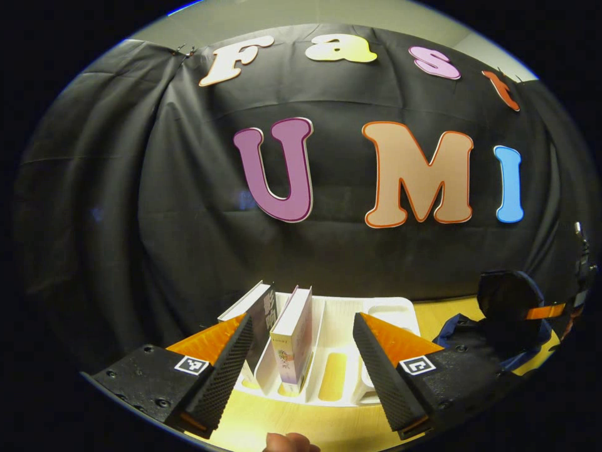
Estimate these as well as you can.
Measured from the camera, the closer of the book seen at (293,339) and the spot at (337,195) is the book seen at (293,339).
From the book seen at (293,339) to the spot at (255,247) it is forty-five centimetres.
The z-distance from the camera to the spot at (155,120) is fifty-one centimetres.
In the comparison between the spot at (362,317) and the spot at (458,134), the closer to the camera is the spot at (362,317).
The scene depth at the spot at (255,247) is sixty-five centimetres.
From the viewpoint of this photo, the spot at (348,140) is forty-eight centimetres away.
The picture puts the spot at (197,186) at a depth of sixty-one centimetres.
In the real scene, the spot at (155,120) and the spot at (458,134) are separated by one hundred three centimetres, point to point.
